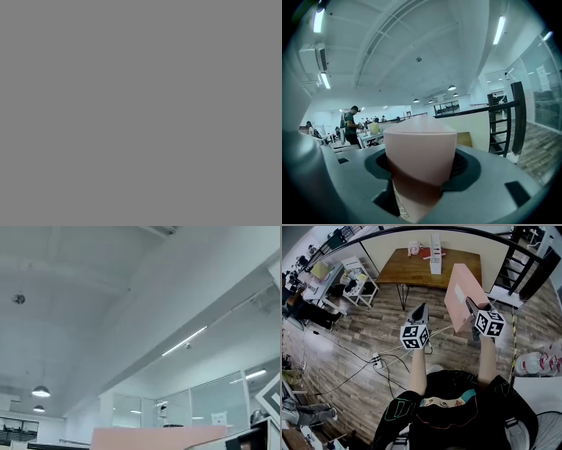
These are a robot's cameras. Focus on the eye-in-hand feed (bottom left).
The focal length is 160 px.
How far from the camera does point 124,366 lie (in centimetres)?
241.9

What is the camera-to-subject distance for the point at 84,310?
3.272 meters

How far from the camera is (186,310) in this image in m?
1.747

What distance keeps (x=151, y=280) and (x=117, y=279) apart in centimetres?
72.4

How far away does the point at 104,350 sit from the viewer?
10.631 feet

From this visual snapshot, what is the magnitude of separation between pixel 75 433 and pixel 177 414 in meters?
3.367

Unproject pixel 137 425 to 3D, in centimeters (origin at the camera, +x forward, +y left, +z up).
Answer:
(399.1, -7.0, -223.9)

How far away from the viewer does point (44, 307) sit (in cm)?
294.6

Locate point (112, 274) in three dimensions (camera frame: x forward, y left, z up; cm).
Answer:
(279.1, 40.0, 106.3)

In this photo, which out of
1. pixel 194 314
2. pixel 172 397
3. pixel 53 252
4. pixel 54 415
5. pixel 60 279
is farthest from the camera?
pixel 54 415

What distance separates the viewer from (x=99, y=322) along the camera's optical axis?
3.595 meters

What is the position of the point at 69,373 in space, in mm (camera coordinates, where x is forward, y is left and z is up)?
(4997, 2304, -1138)

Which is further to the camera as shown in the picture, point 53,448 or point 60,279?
point 60,279

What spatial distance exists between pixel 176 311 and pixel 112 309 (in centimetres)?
179.5

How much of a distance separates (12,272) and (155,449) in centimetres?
314.0

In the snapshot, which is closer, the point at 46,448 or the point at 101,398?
the point at 46,448

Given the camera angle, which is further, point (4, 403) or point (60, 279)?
point (4, 403)

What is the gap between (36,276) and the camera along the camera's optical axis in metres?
2.426

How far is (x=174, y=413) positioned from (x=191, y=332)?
109.67 inches

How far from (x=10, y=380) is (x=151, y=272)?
5.803 m

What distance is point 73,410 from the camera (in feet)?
15.249

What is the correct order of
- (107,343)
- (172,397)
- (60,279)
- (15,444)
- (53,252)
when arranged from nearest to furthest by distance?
(15,444) → (53,252) → (60,279) → (107,343) → (172,397)

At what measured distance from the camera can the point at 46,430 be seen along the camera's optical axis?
200.16 inches
